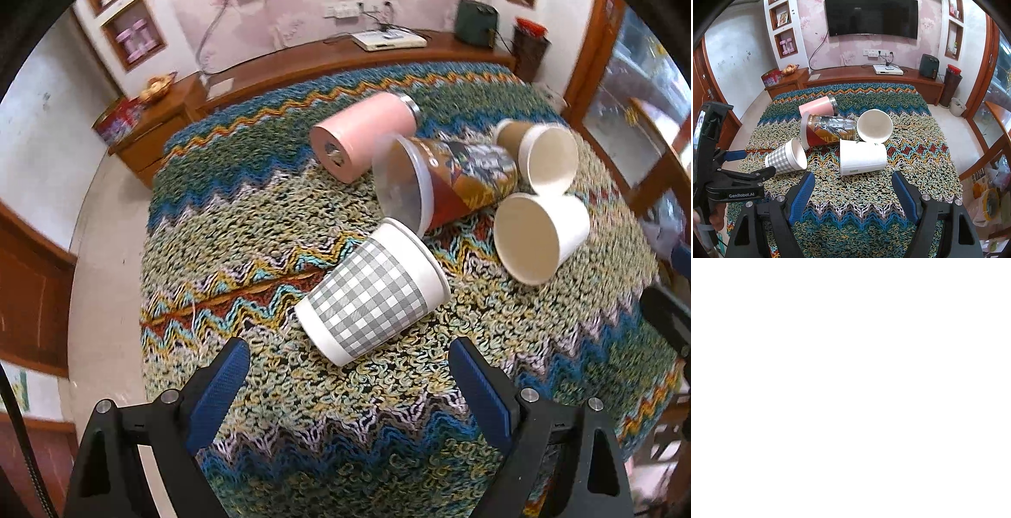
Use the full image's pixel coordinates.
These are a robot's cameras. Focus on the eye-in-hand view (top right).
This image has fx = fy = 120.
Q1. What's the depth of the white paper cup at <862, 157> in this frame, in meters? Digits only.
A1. 0.207

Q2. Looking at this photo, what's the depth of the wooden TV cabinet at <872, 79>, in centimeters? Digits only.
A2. 117.5

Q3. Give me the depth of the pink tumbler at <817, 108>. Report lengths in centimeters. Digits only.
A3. 30.8

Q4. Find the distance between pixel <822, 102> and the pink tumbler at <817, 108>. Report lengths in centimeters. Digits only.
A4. 2.1

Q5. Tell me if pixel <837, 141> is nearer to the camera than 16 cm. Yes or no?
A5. no

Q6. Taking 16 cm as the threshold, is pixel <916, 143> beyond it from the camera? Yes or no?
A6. yes

